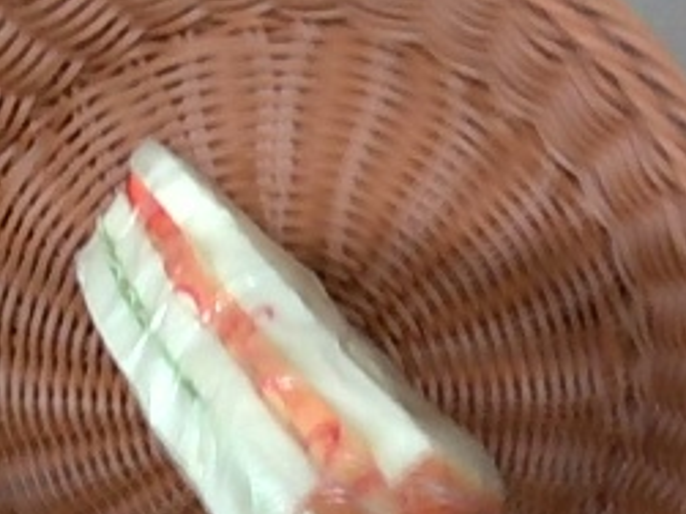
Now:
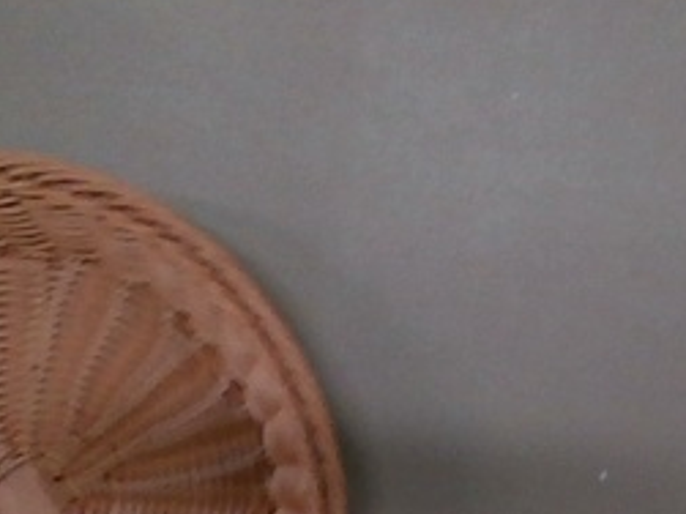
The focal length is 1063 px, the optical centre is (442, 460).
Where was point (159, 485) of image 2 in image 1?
[468, 341]
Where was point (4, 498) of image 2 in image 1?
hidden
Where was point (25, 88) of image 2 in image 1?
out of view
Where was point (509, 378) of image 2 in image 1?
out of view
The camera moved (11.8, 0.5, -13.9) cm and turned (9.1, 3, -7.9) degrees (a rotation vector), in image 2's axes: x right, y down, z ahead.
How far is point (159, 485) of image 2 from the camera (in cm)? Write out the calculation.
Same point in image 1: (468, 341)
Lens distortion: small
Corrected for the turn = (468, 341) rotated by (-9.1, -3, 7.9) degrees = (417, 511)
Parallax in x = 417 − 159 = 258 px
Pixels from centre = 417 − 442 = -25 px
Depth = (focal length × move right − pixels from centre × move ahead) ÷ parallax = (1063 × 11.8 − (-25) × (-13.9)) ÷ 258 = (12543.4 − 347.5) ÷ 258 = 12195.9 ÷ 258 = 47.3 cm
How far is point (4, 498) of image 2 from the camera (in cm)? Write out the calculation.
Same point in image 1: hidden, so can't triangulate
Depth ≈ 47.5 cm
